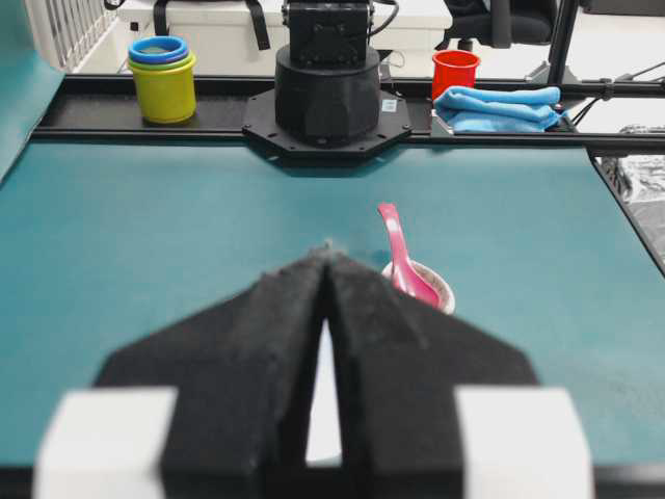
I'd like the distance from the camera to pixel (632,451). Use m. Round it. Leave out the unit. 0.24
I'd like the distance from the camera to pixel (587,316). Use m. Round it. Leave out the unit. 0.31
I'd like the distance from the camera to pixel (87,195). Use m. Round it. Leave out the unit. 0.39
